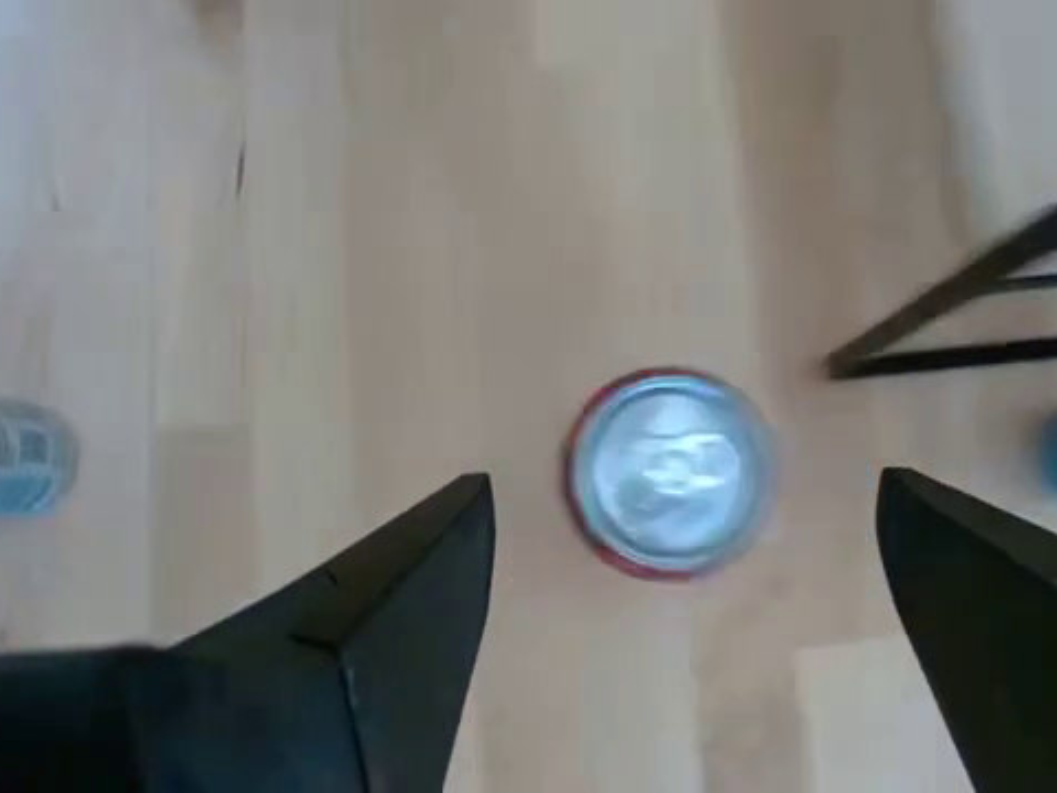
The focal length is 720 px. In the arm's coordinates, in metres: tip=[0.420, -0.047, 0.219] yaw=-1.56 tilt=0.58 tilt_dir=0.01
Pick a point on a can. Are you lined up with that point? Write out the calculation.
Can: pixel (670, 472)
Spot straight below the gripper: (653, 535)
Gap right in the image ≈ 0.005 m
Gap up in the image ≈ 0.018 m
Image right, in the arm's axes = (cos(yaw), sin(yaw)) = (cos(-1.56), sin(-1.56)) = (0.011, -1.000)
Image up, in the arm's axes = (-sin(yaw), cos(yaw)) = (1.000, 0.011)
Move = gap right × image right + gap up × image up = 0.005 × (0.011, -1.000) + 0.018 × (1.000, 0.011) = (0.018, -0.005) m
Goal = tip + move = (0.420, -0.047) + (0.018, -0.005) = (0.438, -0.052) m
Distance to move = √(0.018² + (-0.005)²) = 0.019 m
Lined up (within 0.02 m)? 0.019 < 0.02, so yes
